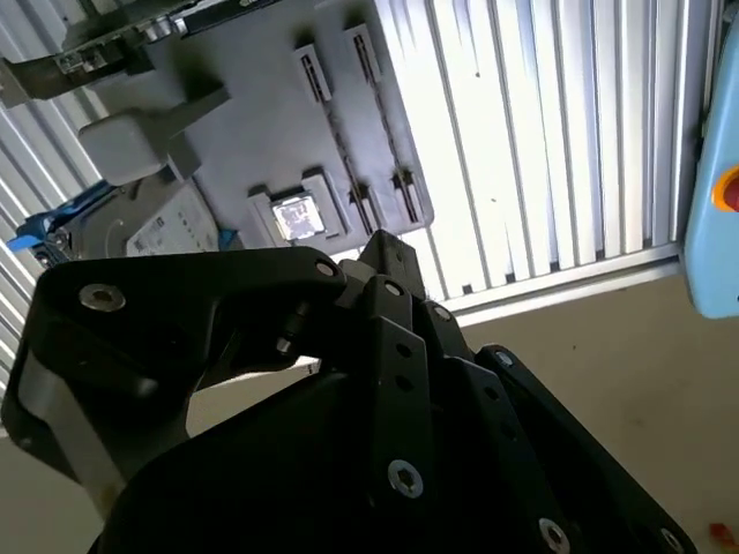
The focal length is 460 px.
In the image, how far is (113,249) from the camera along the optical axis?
254 mm

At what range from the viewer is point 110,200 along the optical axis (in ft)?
0.86

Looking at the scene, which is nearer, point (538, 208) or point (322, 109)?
point (322, 109)

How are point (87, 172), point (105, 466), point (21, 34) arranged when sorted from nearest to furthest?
point (105, 466)
point (21, 34)
point (87, 172)

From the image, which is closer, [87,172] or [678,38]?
[678,38]

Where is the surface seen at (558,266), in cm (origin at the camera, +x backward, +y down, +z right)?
(-41.3, -0.9, 17.2)

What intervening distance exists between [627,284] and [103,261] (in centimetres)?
44.2

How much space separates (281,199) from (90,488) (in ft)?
1.01

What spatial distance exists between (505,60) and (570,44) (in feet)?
0.15

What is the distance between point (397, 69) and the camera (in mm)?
322

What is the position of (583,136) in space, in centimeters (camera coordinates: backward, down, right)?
(-34.7, -10.7, 16.4)

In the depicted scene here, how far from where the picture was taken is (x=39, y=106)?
33.5 cm

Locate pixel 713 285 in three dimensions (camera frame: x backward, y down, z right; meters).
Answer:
(-0.371, 0.008, 0.283)

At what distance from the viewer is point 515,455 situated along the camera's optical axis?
77 millimetres

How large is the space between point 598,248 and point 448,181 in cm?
15.5

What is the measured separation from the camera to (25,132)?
1.132 feet

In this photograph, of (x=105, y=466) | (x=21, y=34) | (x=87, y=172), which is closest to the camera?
(x=105, y=466)

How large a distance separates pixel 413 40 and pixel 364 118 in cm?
6.1

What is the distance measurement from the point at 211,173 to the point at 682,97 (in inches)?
14.04

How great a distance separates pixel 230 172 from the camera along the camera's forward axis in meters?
0.35

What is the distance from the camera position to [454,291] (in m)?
0.42

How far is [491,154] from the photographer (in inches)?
13.93

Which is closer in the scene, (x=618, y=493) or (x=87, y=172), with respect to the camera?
(x=618, y=493)
